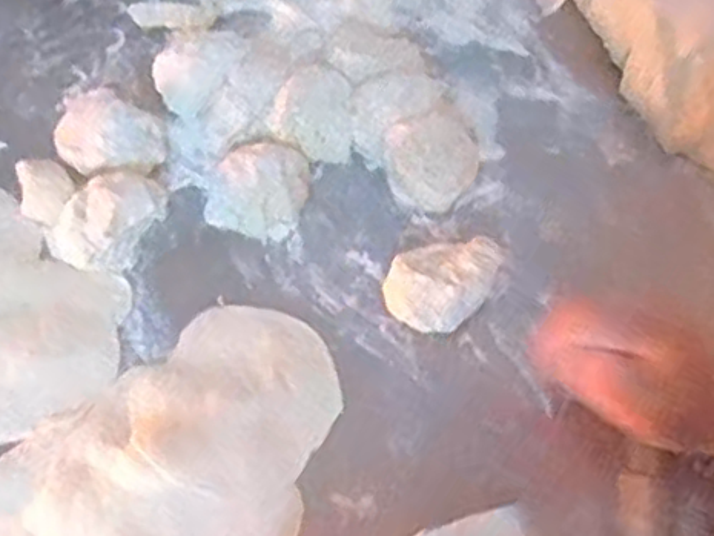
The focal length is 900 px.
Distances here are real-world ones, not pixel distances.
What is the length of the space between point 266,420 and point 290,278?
0.088m

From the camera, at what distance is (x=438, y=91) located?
0.574 m

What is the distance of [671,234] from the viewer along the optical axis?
21.81 inches

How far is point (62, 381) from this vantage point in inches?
19.95

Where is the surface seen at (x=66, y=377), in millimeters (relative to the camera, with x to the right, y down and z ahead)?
(-159, 60, 508)

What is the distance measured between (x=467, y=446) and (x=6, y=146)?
33.9 cm

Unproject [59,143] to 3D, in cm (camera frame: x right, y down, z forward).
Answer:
(-18.1, -7.6, 56.0)

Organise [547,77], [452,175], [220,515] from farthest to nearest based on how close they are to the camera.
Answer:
[547,77], [452,175], [220,515]

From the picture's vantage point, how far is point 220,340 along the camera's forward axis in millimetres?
518

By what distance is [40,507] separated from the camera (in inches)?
18.72

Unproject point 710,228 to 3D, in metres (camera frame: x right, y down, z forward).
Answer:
(0.223, -0.025, 0.557)

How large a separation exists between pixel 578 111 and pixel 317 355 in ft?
0.789

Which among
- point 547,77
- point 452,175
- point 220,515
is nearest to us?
point 220,515

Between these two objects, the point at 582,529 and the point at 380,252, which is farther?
the point at 380,252

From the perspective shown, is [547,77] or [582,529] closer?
[582,529]

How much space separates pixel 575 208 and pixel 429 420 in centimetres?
16.6

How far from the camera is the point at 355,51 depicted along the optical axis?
58.6cm

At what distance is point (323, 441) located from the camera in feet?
1.630

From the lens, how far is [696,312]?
529 mm

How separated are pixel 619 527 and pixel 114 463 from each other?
26.4 centimetres

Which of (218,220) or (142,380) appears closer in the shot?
(142,380)

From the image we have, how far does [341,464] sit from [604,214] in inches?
8.85

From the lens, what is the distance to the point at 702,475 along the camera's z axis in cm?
49.4
